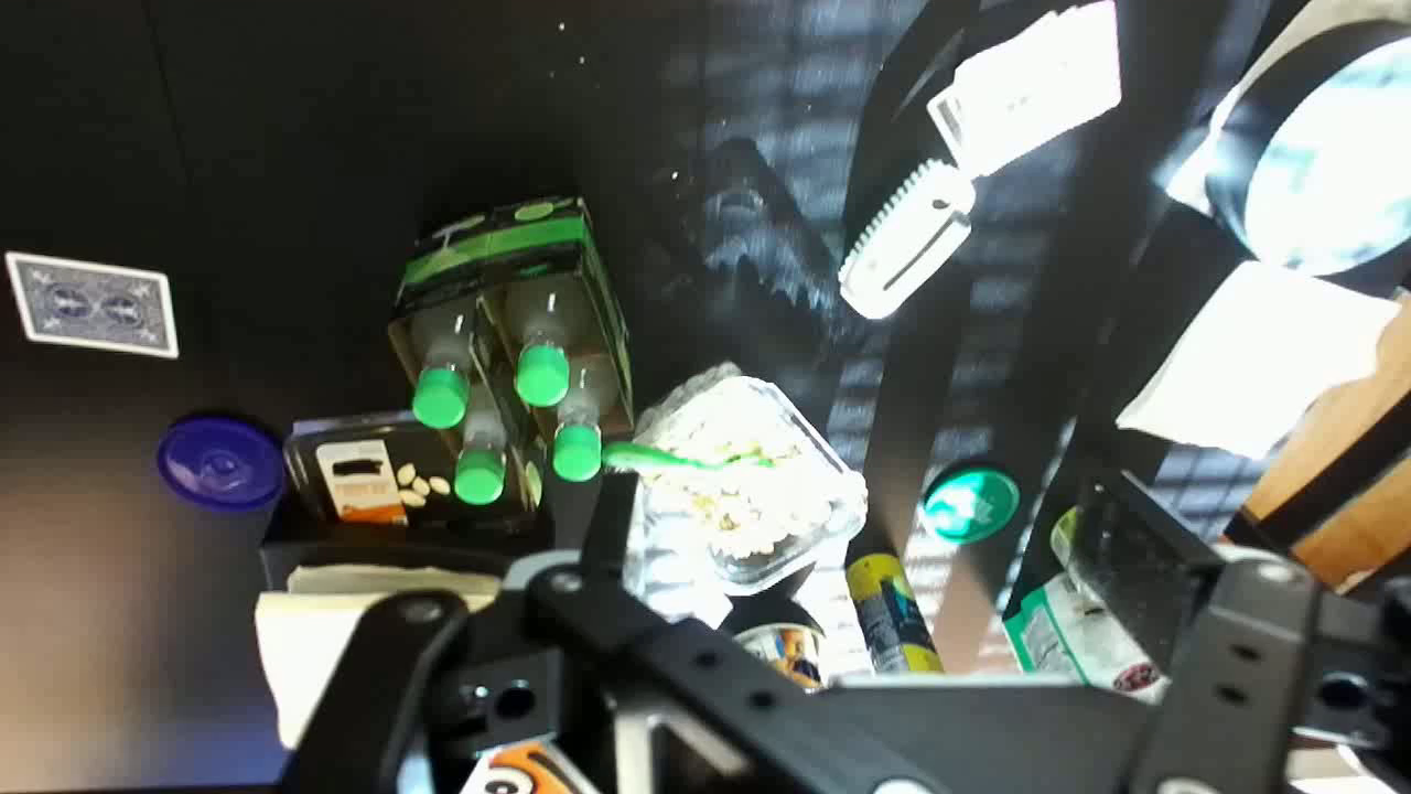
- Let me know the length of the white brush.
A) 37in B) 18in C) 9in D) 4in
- D)
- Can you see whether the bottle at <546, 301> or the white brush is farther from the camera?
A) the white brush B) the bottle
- A)
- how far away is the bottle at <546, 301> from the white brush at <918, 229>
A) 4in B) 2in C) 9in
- C)
